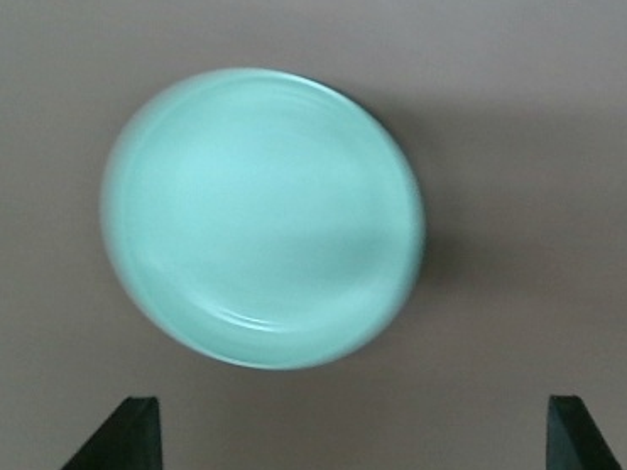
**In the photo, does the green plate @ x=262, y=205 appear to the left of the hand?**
Yes

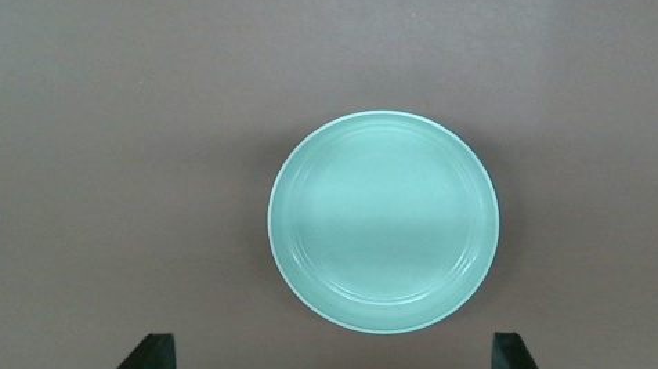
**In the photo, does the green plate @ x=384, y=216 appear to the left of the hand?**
No

